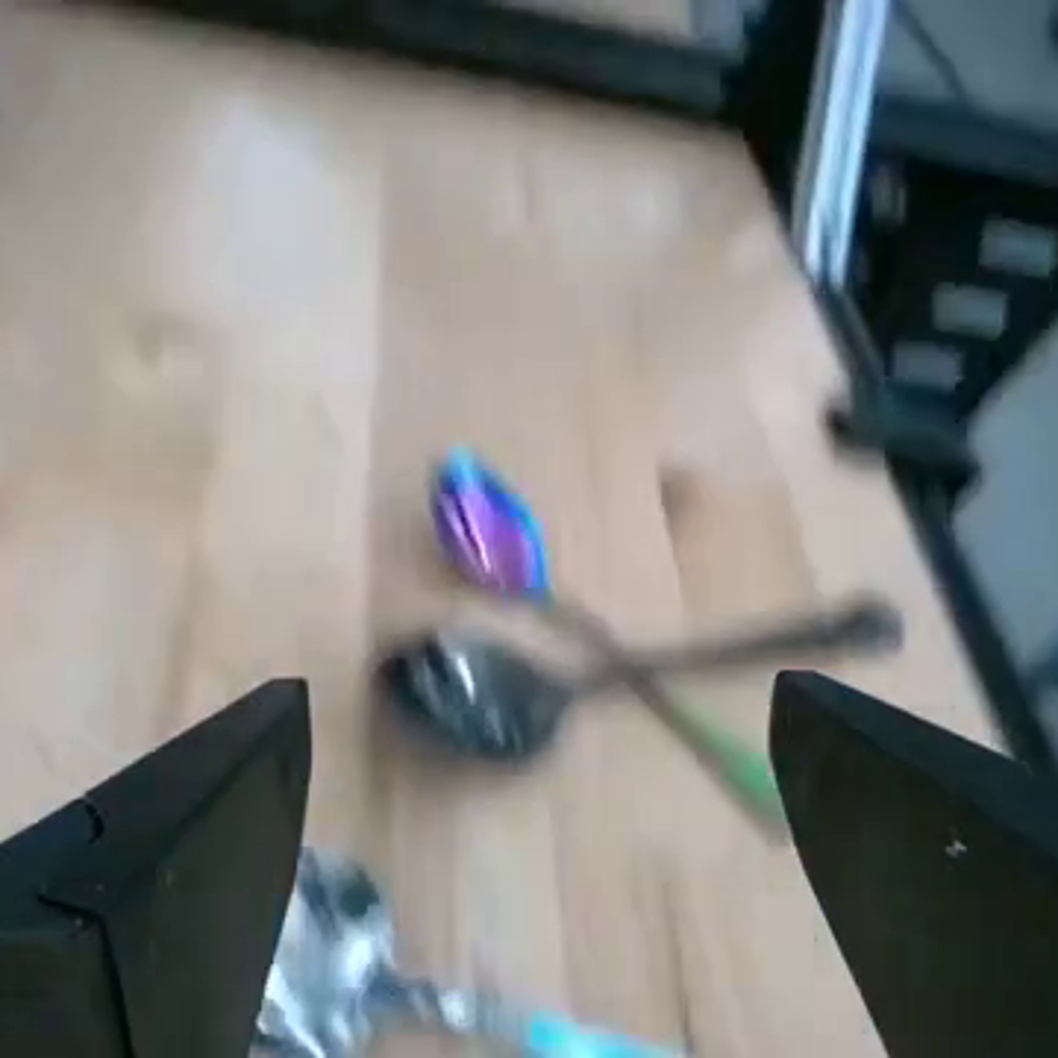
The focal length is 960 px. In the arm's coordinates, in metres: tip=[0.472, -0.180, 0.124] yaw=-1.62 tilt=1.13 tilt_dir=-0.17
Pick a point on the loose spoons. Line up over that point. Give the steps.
Loose spoons: pixel (483, 692)
Spot straight below the gripper: (360, 1012)
Offset right in the image ≈ 0.022 m
Offset up in the image ≈ 0.067 m
Image right, in the arm's axes = (cos(yaw), sin(yaw)) = (cos(-1.62), sin(-1.62)) = (-0.049, -0.999)
Image up, in the arm's axes = (-sin(yaw), cos(yaw)) = (0.999, -0.049)
Move = offset right × image right + offset up × image up = 0.022 × (-0.049, -0.999) + 0.067 × (0.999, -0.049) = (0.066, -0.025) m
Goal = tip + move = (0.472, -0.180) + (0.066, -0.025) = (0.538, -0.205) m
Length of the move = √(0.066² + (-0.025)²) = 0.071 m
Already lined up (within 0.02 m)? 0.071 ≥ 0.02, so no
